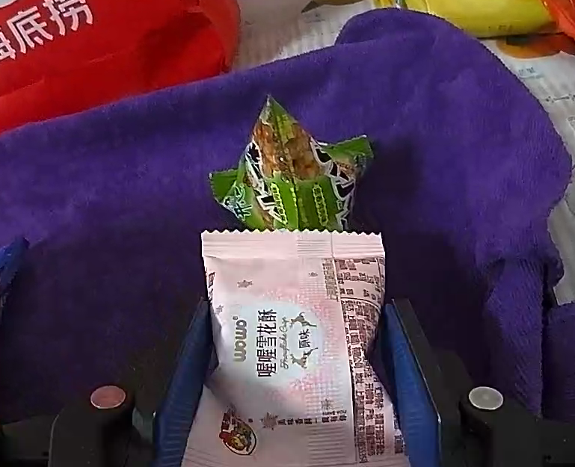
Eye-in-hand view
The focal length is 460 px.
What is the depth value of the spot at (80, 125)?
It's 9.7in away.

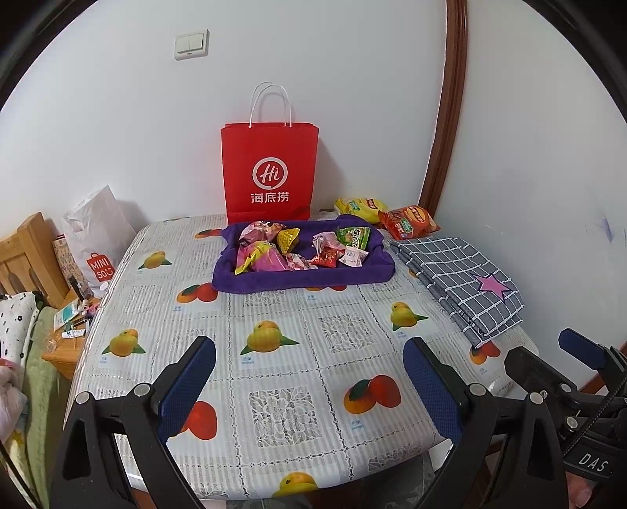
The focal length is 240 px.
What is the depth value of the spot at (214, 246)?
It's 21.7in away.

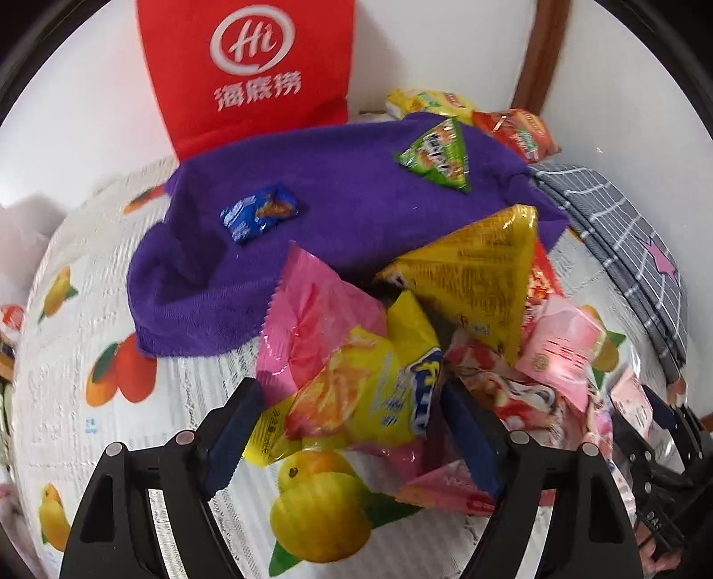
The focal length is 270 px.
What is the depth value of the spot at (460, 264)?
It's 4.6in away.

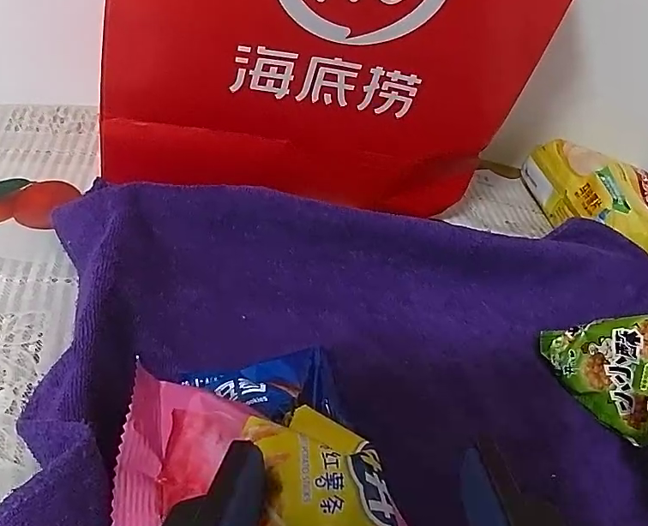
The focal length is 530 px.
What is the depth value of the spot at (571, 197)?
It's 14.9in away.

